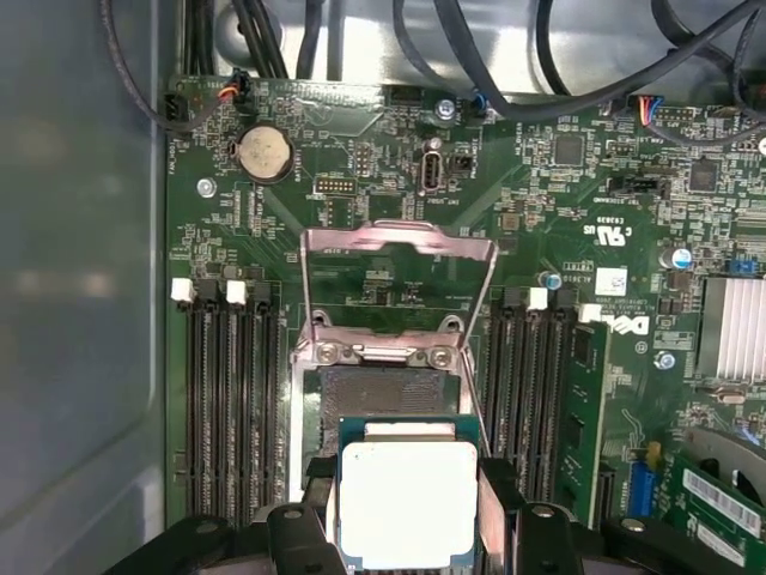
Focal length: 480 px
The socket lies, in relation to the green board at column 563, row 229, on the left side of it in the image.
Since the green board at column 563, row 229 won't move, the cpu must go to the right in the image to meet it.
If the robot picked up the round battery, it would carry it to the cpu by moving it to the right in the frame.
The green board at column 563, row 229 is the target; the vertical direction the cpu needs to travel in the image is up.
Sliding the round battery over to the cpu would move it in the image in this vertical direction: down.
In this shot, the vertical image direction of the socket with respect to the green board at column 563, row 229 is down.
